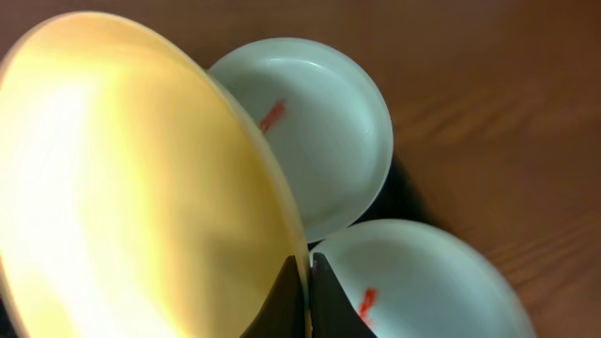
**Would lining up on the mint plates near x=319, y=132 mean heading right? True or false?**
true

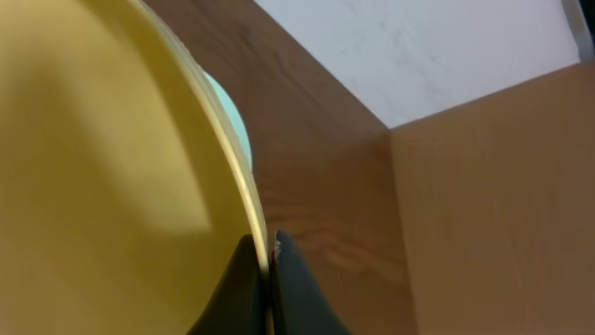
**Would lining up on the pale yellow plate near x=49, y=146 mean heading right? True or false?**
false

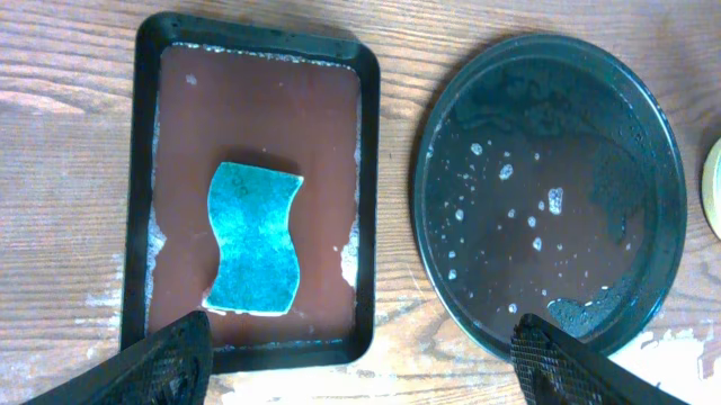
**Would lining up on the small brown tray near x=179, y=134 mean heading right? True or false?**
false

